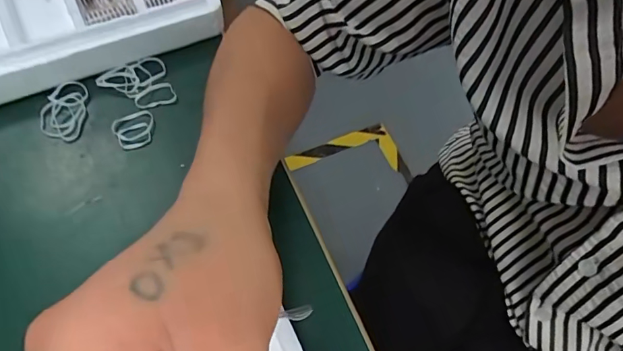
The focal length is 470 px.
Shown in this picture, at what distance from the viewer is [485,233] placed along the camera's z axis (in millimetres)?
445

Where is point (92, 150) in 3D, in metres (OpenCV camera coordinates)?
(-0.165, -0.019, 0.353)

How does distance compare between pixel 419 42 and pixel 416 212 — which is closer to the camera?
pixel 419 42

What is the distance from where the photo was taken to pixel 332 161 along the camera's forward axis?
3.666ft

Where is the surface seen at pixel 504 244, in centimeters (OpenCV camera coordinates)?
(17.4, 6.2, 42.3)

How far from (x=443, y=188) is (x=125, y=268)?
1.299 ft

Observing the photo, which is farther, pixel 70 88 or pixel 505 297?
pixel 505 297

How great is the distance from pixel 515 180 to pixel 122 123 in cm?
29.9

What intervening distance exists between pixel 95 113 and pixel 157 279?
10.65 inches

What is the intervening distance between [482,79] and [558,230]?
0.511 ft

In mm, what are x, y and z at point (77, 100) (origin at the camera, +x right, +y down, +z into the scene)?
(-185, -59, 371)

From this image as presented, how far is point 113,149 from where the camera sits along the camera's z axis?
35.7cm

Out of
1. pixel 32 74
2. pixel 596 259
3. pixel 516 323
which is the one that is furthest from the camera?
pixel 516 323

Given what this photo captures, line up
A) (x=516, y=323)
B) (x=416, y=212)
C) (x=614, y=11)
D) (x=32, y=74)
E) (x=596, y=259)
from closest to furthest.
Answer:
(x=614, y=11)
(x=596, y=259)
(x=32, y=74)
(x=516, y=323)
(x=416, y=212)

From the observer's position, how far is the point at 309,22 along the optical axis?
33.8cm

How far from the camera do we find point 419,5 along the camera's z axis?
0.968ft

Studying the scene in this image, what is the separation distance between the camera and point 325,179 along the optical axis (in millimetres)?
1044

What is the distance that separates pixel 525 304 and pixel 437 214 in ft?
0.394

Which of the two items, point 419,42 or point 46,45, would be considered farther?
point 46,45

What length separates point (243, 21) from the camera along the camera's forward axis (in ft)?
1.149

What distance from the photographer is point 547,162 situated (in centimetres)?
26.1

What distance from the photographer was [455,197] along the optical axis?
47.7cm

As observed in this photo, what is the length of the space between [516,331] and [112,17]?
0.436 meters
